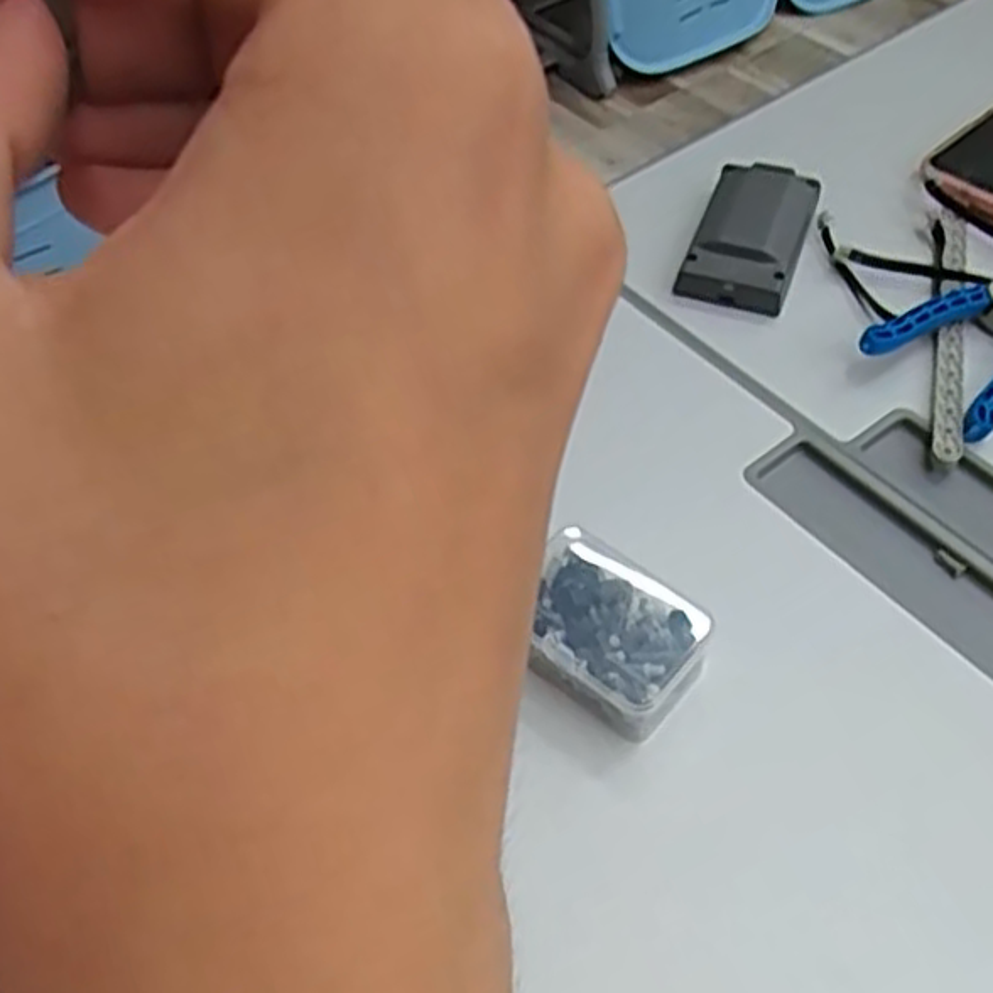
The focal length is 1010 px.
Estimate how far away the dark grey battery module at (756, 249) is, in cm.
55.3
